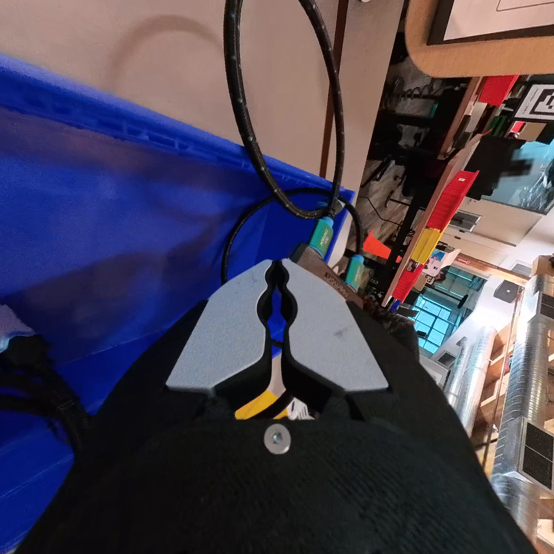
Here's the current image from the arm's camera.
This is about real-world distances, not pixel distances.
d(the point at (17,363), the point at (299,92)): 34 centimetres.
camera range to the blue bin at (120,228): 18 centimetres.
the point at (424,232) camera distance: 160 centimetres.
the point at (331,159) depth: 38 centimetres.
the point at (17,363) range from camera: 13 centimetres.
the point at (331,159) distance from the blue bin at (120,228): 33 centimetres.
the point at (161,206) distance from lens: 20 centimetres.
est. distance the point at (424,232) to the point at (161,206): 180 centimetres.
